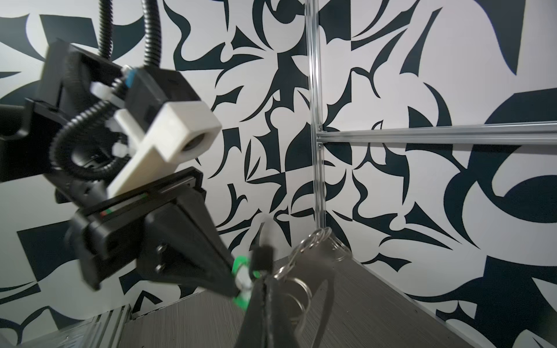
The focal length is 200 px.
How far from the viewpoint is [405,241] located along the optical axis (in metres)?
0.54

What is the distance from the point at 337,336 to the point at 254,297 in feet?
1.66

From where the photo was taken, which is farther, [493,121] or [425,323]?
[425,323]

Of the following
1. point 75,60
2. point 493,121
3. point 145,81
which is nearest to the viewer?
point 145,81

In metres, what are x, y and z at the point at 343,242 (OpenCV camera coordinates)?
(0.302, 0.243, 0.764)

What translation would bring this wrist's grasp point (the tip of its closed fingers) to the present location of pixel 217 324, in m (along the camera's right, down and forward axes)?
(-0.126, 0.313, 0.414)

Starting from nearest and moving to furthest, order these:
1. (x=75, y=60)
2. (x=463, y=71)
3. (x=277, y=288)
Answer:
1. (x=277, y=288)
2. (x=75, y=60)
3. (x=463, y=71)

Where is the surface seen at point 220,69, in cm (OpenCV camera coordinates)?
(-14.2, -31.3, 60.8)

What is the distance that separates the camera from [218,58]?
0.60 m

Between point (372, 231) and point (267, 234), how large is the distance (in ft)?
1.21

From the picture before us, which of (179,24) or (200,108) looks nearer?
(200,108)

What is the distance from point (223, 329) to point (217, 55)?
2.366ft

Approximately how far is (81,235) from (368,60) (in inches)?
26.24

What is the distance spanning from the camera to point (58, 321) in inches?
21.42

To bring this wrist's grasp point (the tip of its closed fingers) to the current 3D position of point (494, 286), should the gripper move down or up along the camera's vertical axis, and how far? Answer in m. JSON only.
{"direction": "down", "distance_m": 0.154}

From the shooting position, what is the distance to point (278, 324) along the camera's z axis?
0.206 ft

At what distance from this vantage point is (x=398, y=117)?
49.4cm

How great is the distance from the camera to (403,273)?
0.55 m

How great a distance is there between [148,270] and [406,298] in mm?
639

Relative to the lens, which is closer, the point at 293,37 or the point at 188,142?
the point at 188,142

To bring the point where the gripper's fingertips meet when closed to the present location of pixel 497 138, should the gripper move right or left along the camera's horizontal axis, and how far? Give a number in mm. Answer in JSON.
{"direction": "right", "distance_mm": 390}

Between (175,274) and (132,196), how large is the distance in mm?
67

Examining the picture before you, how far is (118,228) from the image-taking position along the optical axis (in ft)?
0.39

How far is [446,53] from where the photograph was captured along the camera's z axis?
389mm

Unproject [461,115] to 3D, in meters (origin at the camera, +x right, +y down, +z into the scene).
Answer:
(0.389, -0.113, 0.386)

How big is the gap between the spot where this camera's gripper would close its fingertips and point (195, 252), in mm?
68

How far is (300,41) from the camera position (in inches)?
27.60
